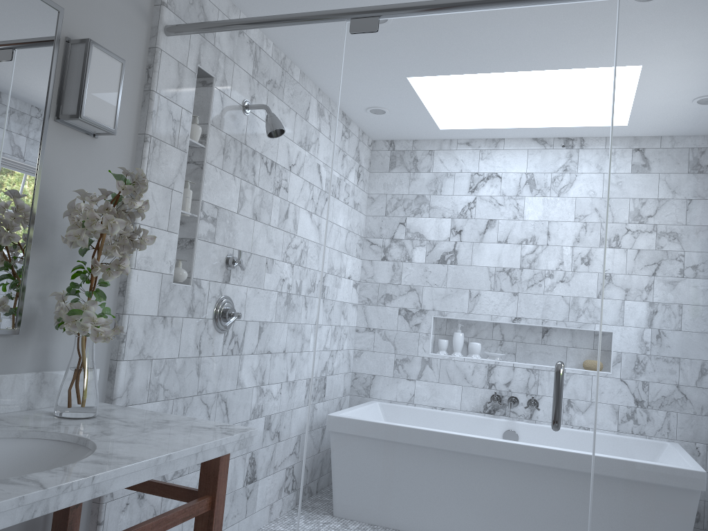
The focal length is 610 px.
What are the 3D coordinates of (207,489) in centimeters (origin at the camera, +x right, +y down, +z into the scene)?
(-41, 63, 172)

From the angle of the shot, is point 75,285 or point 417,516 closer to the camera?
point 75,285

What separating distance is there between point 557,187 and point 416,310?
6.48ft

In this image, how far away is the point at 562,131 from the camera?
6.53 m

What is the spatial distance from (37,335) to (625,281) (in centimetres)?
531

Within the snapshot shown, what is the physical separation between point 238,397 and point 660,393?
3.61m

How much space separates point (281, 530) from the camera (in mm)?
4616

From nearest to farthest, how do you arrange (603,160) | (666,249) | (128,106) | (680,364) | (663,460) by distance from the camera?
(128,106) → (663,460) → (680,364) → (666,249) → (603,160)

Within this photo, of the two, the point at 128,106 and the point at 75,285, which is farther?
the point at 128,106

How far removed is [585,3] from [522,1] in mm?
4482

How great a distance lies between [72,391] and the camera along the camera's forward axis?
5.73 feet

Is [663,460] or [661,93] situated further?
[661,93]

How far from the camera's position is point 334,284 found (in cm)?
608

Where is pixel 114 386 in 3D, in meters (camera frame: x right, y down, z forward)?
(-0.83, 0.42, 2.13)

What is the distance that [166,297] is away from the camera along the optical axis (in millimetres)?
5031

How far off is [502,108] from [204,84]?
3188mm

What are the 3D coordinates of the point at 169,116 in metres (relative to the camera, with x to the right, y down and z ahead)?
(-1.76, -1.42, 5.84)

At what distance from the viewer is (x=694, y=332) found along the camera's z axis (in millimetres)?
5514

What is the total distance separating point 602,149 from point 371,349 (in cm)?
321

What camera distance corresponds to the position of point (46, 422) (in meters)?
1.67

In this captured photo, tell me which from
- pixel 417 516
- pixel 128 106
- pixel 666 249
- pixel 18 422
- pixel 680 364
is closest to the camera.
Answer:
pixel 18 422

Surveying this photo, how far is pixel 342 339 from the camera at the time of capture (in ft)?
19.6

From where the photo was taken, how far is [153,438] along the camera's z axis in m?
1.59
